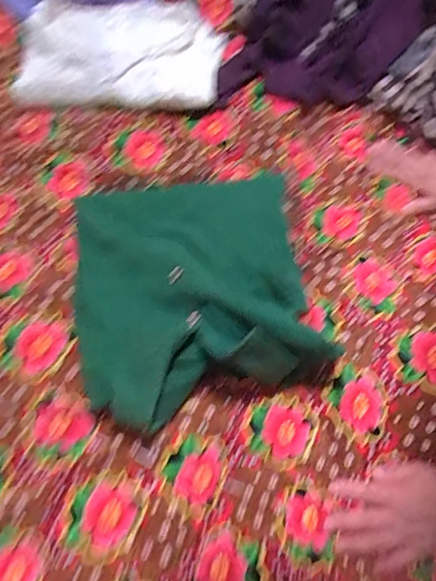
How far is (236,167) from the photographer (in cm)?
56.0

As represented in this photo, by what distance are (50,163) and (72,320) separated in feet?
0.747

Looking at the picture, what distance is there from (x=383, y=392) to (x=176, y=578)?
0.302m

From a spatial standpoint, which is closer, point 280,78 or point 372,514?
point 372,514

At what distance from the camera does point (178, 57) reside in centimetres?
58.8

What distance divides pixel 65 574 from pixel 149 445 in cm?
14.2

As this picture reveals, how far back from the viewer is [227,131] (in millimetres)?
572

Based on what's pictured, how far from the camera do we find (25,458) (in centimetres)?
45.1

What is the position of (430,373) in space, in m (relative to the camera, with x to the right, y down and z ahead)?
(0.249, 0.097, 0.492)

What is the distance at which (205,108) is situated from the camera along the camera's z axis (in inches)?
23.07

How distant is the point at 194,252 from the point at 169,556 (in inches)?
12.84

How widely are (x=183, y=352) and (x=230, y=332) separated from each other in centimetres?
5.9

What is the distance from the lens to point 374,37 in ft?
1.984

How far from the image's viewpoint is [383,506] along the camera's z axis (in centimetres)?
46.2

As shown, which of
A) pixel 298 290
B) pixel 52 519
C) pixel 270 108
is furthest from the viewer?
pixel 270 108

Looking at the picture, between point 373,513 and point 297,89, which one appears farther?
point 297,89

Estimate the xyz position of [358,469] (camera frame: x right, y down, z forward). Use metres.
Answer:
(0.161, 0.205, 0.482)

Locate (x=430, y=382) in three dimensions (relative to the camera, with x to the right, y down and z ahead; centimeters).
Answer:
(24.8, 10.7, 49.0)

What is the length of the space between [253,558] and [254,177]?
446mm

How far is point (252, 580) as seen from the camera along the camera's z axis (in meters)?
0.430

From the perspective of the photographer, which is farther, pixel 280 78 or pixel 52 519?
pixel 280 78

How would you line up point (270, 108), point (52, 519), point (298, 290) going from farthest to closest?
point (270, 108), point (298, 290), point (52, 519)

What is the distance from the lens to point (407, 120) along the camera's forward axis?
0.621 meters
